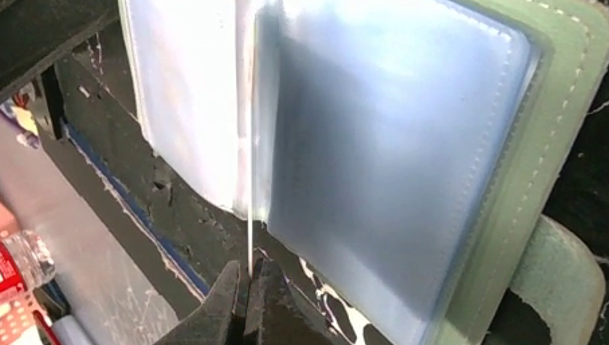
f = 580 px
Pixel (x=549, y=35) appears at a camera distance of 9.8 centimeters.
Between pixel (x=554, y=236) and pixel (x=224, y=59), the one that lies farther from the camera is pixel (x=224, y=59).
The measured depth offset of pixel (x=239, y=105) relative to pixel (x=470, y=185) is 4.8 centimeters.
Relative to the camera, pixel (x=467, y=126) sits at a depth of 11.3 centimeters.
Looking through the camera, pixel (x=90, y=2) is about 20.2 centimeters away.
